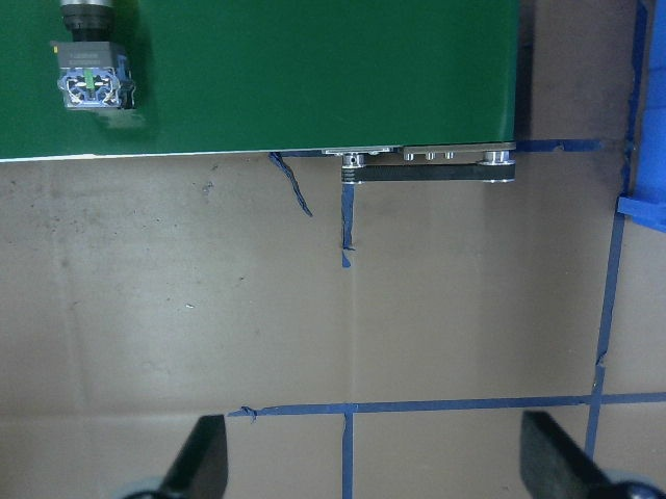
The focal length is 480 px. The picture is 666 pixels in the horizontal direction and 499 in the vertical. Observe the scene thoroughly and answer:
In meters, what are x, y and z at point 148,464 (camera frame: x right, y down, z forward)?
(-0.182, 0.209, 0.470)

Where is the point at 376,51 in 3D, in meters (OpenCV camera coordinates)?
(0.028, -0.134, 0.326)

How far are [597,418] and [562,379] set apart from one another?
5.8 centimetres

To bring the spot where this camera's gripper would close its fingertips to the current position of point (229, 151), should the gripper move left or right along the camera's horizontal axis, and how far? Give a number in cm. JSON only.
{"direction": "left", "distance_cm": 8.6}

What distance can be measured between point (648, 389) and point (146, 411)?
48.3 centimetres

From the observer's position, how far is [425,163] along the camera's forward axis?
36.0cm

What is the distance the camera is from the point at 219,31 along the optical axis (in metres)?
0.321

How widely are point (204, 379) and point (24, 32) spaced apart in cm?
30.9

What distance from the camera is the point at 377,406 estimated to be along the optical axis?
0.462 metres

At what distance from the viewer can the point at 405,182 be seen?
41.4cm

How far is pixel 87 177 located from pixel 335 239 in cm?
21.5

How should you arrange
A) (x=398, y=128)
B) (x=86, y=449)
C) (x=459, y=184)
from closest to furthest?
(x=398, y=128) → (x=459, y=184) → (x=86, y=449)

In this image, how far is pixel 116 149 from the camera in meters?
0.336

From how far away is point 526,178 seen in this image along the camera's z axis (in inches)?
16.39

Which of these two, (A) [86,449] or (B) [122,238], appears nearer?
(B) [122,238]

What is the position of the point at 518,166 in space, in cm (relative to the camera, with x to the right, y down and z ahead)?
(15.7, -7.1, 41.4)

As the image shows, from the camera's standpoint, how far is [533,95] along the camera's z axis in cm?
40.0

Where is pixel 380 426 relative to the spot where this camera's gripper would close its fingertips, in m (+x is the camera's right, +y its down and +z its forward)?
(0.032, 0.114, 0.307)

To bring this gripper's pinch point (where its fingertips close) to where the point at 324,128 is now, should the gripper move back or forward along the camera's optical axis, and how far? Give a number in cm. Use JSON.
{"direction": "forward", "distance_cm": 17.6}

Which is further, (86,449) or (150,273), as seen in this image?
(86,449)

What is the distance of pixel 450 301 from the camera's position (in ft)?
1.444

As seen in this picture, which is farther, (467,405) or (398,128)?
(467,405)

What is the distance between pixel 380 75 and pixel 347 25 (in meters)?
0.039

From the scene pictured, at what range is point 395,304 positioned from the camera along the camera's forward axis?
0.439 meters

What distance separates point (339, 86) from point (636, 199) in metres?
0.273

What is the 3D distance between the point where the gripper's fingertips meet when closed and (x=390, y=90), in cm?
24.1

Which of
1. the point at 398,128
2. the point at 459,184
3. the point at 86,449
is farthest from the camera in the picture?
the point at 86,449
